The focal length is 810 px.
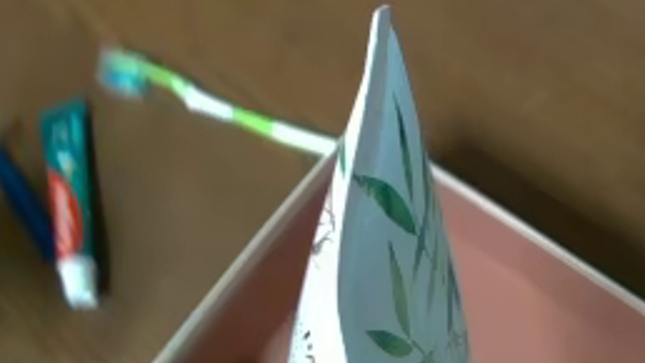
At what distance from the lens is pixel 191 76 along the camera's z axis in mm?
556

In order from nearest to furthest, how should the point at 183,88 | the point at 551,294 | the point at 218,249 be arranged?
1. the point at 551,294
2. the point at 218,249
3. the point at 183,88

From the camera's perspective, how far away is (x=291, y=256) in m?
0.431

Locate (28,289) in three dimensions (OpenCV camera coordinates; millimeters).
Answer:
(-186, 68, 524)

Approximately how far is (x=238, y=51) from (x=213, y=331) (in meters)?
0.222

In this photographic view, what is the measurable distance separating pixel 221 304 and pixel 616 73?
0.886ft

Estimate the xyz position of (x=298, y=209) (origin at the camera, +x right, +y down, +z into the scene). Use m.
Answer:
(-0.011, 0.013, 0.404)

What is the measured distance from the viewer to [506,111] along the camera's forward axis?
48.7 cm

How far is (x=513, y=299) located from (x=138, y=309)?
0.223 metres

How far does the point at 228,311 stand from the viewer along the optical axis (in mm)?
403

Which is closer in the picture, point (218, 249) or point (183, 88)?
point (218, 249)

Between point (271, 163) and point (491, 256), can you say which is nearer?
point (491, 256)

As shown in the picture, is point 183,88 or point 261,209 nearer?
point 261,209

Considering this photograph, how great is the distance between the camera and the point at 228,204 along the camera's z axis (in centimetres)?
51.1

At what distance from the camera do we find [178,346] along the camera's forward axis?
37.6 centimetres

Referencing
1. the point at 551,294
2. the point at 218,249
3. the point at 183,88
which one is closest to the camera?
the point at 551,294

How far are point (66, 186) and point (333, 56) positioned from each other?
0.191 m

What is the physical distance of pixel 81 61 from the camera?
586 mm

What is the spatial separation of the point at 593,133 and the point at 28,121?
38.0 cm

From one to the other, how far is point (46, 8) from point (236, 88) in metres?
0.179

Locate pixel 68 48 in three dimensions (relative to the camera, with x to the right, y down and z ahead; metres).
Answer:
(-0.183, -0.096, 0.593)

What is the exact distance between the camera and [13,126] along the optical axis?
578mm

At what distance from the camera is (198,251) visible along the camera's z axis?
0.504 metres
